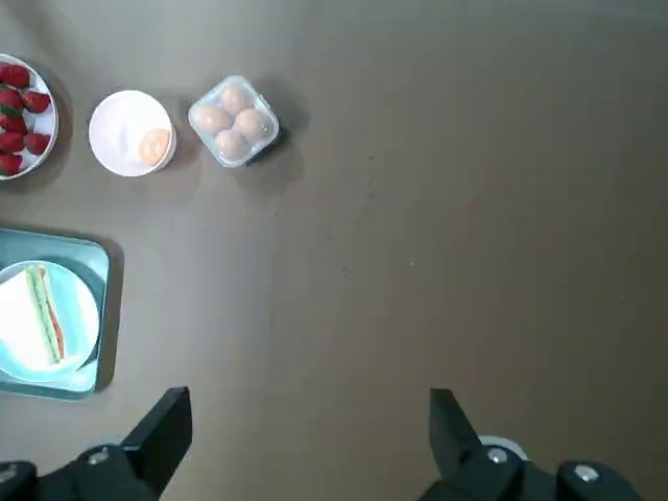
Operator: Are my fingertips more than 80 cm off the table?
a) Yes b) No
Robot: b
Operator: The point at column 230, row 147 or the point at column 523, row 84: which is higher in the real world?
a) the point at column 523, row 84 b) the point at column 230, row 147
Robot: b
